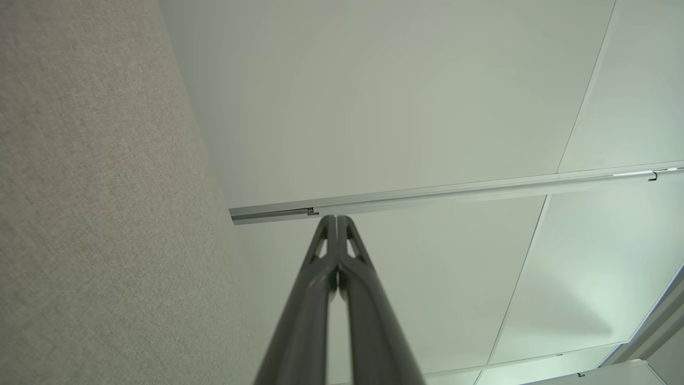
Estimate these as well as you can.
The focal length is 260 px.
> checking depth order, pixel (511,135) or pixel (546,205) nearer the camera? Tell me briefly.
Looks like pixel (511,135).
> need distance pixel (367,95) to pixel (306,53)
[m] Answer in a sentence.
That's roughly 0.166 metres.
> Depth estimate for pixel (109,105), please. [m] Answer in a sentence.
The depth is 0.199 metres.
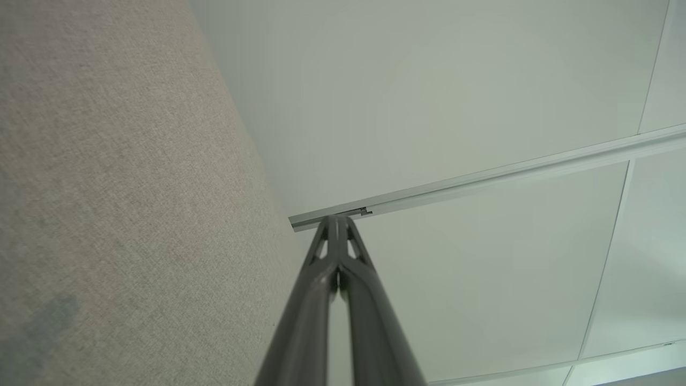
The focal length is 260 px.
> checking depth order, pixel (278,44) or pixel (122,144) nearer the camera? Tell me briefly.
Looks like pixel (122,144).
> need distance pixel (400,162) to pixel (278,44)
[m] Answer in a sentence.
That's roughly 0.408 metres.
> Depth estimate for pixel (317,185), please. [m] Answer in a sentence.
The depth is 0.754 metres.
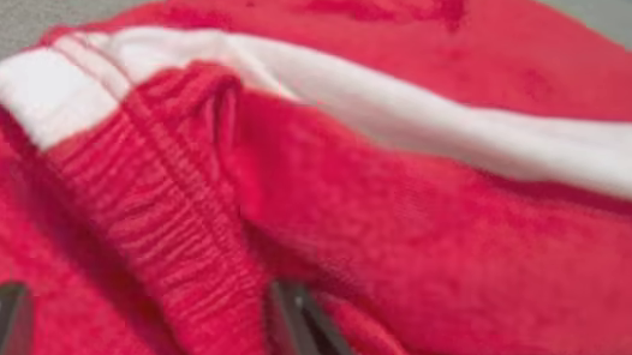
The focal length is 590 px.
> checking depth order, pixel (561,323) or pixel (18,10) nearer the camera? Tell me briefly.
Looks like pixel (561,323).
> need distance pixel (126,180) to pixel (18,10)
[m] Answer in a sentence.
That's roughly 0.130 metres.
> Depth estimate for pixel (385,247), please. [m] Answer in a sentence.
The depth is 0.101 metres.
